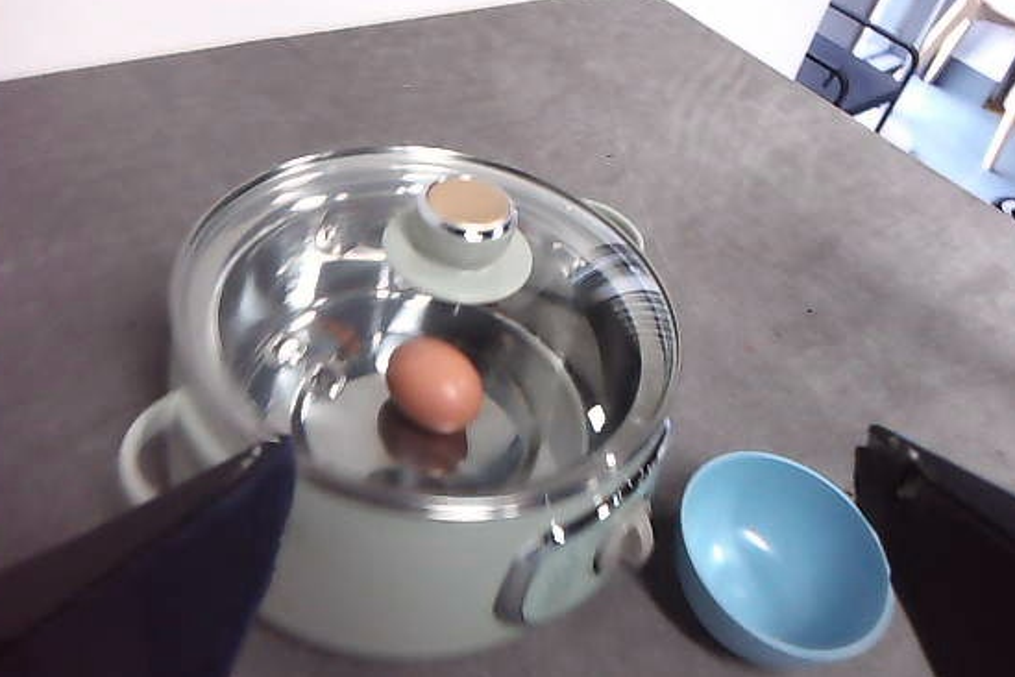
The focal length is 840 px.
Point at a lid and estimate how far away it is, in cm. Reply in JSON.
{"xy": [350, 254], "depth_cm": 44.6}
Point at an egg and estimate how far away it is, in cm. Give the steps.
Location: (437, 387)
Opposite edges: (389, 361), (481, 407)
Size in the image = √((481 - 389)² + (407 - 361)²) = 103 px
True size ≈ 6.0 cm
Depth = focal length × true size / size in the image = 840 × 6.0 / 103 = 48.9 cm
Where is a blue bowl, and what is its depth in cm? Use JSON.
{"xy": [781, 563], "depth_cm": 48.3}
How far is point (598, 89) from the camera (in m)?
0.908
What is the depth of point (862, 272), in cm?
77.2
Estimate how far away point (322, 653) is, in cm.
41.0
